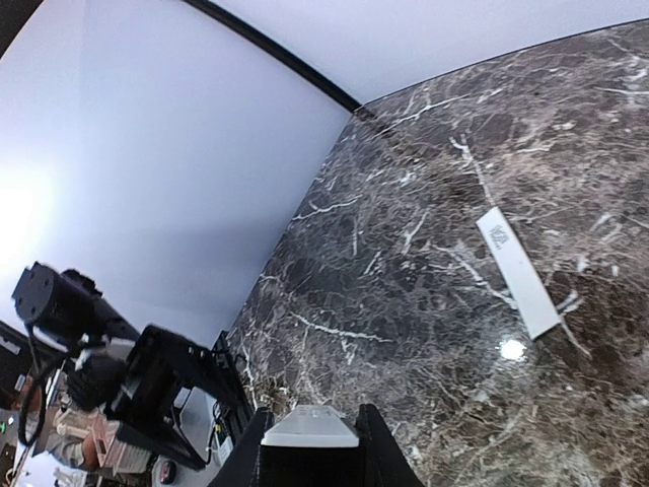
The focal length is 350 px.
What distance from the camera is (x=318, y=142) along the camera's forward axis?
36.43 inches

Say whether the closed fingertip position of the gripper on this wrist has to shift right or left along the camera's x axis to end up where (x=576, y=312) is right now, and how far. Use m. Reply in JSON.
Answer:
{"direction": "right", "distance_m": 0.201}

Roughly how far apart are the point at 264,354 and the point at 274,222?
386 mm

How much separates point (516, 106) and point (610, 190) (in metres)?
0.199

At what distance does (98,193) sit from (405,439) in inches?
32.23

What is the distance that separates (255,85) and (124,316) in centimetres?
68.9

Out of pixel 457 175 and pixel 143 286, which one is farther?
pixel 143 286

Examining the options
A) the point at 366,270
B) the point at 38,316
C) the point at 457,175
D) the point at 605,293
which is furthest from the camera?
the point at 366,270

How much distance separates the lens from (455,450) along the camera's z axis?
238 millimetres

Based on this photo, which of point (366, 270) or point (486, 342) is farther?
point (366, 270)

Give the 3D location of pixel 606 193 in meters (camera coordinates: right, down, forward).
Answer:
(0.253, -0.044, 0.225)

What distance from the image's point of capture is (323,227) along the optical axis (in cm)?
68.1

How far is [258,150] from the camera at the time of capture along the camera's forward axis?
0.868 metres

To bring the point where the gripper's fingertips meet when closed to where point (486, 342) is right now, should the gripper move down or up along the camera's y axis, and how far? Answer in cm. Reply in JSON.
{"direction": "down", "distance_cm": 3.4}

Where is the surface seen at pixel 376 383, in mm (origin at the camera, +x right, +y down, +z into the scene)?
(68, 153, 360)

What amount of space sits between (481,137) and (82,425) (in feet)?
5.439

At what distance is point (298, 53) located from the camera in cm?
81.9

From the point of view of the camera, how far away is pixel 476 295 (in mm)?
308

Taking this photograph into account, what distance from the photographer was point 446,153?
0.458 metres

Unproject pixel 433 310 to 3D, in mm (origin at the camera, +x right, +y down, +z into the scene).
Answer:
(124, 69, 346)

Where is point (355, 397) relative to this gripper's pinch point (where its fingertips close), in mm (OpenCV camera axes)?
(46, 124, 280)

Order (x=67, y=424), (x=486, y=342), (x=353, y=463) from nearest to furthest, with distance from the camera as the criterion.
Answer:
(x=353, y=463) → (x=486, y=342) → (x=67, y=424)

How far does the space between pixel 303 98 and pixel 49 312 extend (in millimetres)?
831

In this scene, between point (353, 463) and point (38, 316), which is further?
point (38, 316)

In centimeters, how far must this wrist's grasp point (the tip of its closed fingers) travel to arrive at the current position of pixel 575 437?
20.7

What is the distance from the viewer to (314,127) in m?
0.916

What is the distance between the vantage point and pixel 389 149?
0.611 meters
